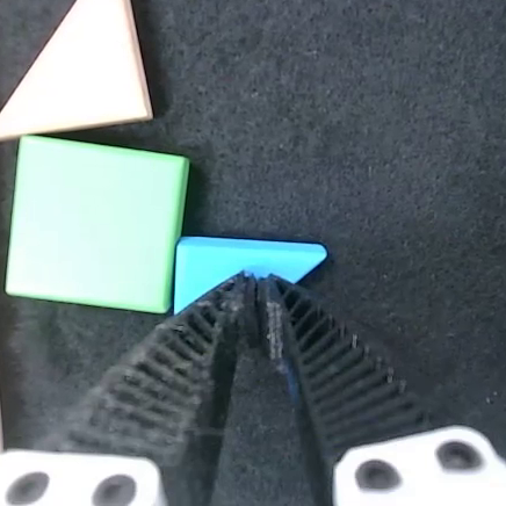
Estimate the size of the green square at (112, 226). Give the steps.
Real span ≈ 3.6 cm
Edge pixels: (12, 214), (178, 235)
Span in pixels = sqrt((178 - 12)^2 + (235 - 214)^2) = 167 px
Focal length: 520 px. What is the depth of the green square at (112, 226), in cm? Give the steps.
Distance from the camera = focal length * real span / span in pixels = 520 * 3.6 / 167 = 11.2 cm
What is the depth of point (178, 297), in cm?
12.2
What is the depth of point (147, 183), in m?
0.118
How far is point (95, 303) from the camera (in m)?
0.120
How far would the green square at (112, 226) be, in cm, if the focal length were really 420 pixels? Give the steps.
Distance from the camera = focal length * real span / span in pixels = 420 * 3.6 / 167 = 9.1 cm
